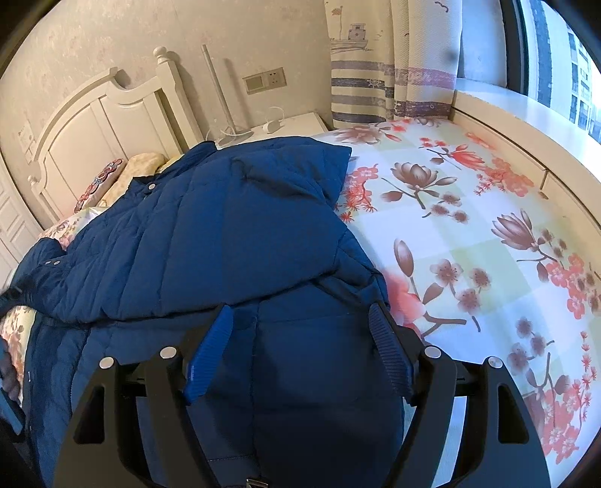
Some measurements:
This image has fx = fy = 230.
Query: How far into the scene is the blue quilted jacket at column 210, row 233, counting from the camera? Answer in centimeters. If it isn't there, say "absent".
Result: 16.7cm
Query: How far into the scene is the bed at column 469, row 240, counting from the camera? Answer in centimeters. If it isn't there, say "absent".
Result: 14.8cm
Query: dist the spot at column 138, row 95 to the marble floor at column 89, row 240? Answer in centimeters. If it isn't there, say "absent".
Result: absent
